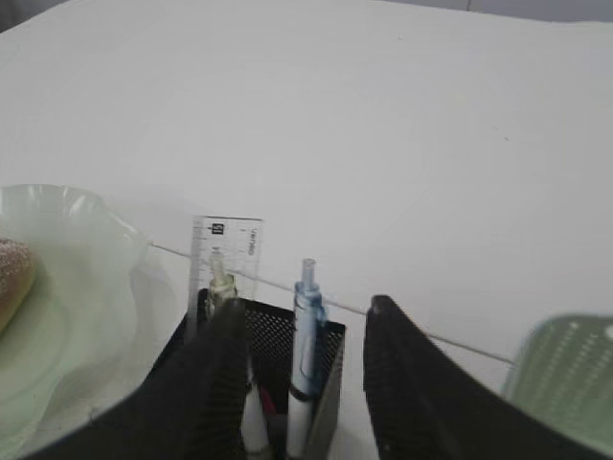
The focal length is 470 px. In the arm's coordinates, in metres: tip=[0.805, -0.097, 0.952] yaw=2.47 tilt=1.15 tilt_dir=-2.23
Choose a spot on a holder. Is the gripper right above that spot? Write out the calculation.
Holder: pixel (273, 335)
Where the gripper would land: (306, 422)
Error right in the picture ~ -0.015 m
Error up in the picture ~ 0.045 m
Picture right, in the arm's axes = (cos(yaw), sin(yaw)) = (cos(2.47), sin(2.47)) = (-0.783, 0.622)
Picture up, in the arm's axes = (-sin(yaw), cos(yaw)) = (-0.622, -0.783)
Move = error right * picture right + error up * picture up = -0.015 * (-0.783, 0.622) + 0.045 * (-0.622, -0.783) = (-0.016, -0.045) m
Goal = tip + move = (0.805, -0.097) + (-0.016, -0.045) = (0.789, -0.142) m
Length of the move = sqrt((-0.016)**2 + (-0.045)**2) = 0.048 m
Lined up (within 0.02 m)? 0.048 >= 0.02, so no
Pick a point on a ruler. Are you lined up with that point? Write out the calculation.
Ruler: pixel (226, 247)
Where the gripper would land: (306, 422)
Error right in the picture ~ -0.034 m
Error up in the picture ~ 0.064 m
Picture right, in the arm's axes = (cos(yaw), sin(yaw)) = (cos(2.47), sin(2.47)) = (-0.783, 0.622)
Picture up, in the arm's axes = (-sin(yaw), cos(yaw)) = (-0.622, -0.783)
Move = error right * picture right + error up * picture up = -0.034 * (-0.783, 0.622) + 0.064 * (-0.622, -0.783) = (-0.013, -0.071) m
Goal = tip + move = (0.805, -0.097) + (-0.013, -0.071) = (0.792, -0.168) m
Length of the move = sqrt((-0.013)**2 + (-0.071)**2) = 0.072 m
Lined up (within 0.02 m)? 0.072 >= 0.02, so no
